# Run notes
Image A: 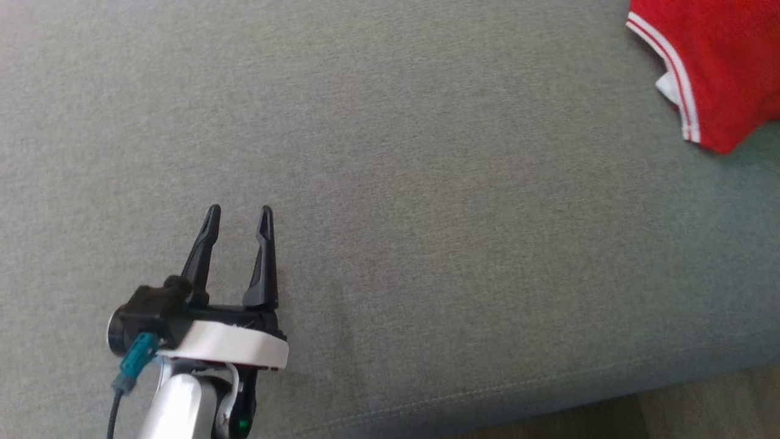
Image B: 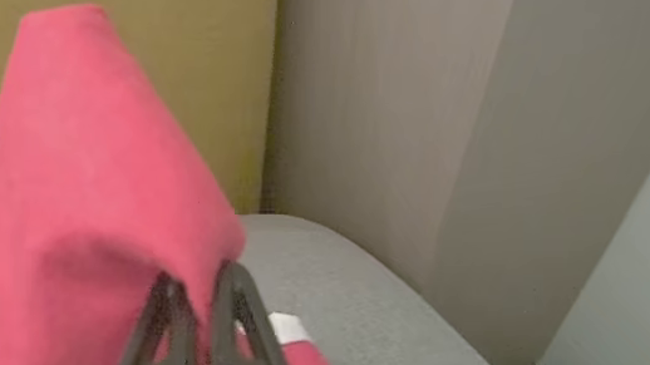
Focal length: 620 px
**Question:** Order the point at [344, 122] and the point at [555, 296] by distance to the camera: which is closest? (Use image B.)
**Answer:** the point at [344, 122]

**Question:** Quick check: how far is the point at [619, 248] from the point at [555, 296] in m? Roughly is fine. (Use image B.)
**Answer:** 0.06 metres

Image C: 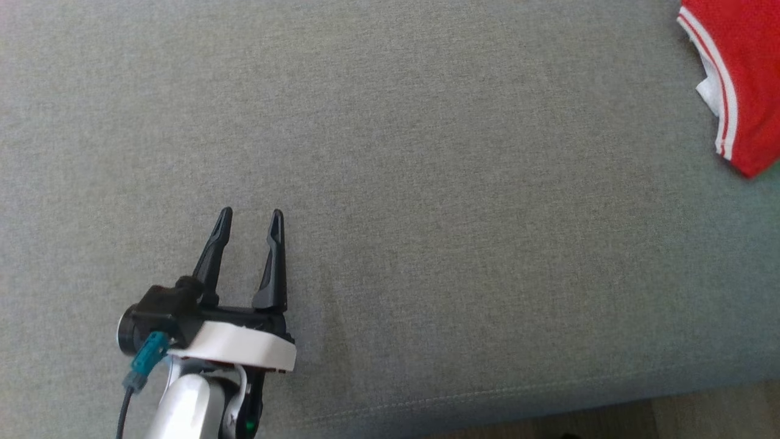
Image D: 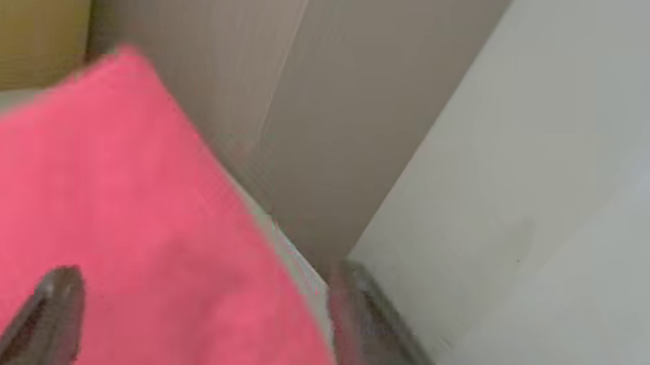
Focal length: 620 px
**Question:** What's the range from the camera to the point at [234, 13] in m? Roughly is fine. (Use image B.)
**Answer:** 0.43 metres

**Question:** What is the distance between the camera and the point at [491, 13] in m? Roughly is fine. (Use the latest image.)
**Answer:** 0.47 metres

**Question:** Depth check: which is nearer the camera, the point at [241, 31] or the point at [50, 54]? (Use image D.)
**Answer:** the point at [241, 31]

